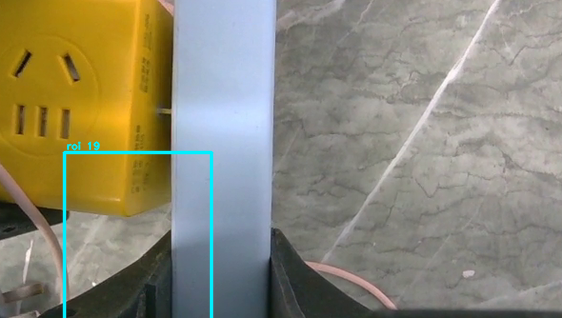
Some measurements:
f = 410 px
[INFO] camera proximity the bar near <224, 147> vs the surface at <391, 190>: The bar near <224, 147>
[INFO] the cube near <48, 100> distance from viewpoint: 10 cm
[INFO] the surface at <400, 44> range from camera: 19 cm
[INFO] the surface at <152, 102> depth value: 11 cm
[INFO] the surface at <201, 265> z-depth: 11 cm
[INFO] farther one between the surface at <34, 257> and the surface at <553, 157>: The surface at <34, 257>
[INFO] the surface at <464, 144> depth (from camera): 18 cm
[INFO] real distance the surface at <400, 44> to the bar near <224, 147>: 11 cm
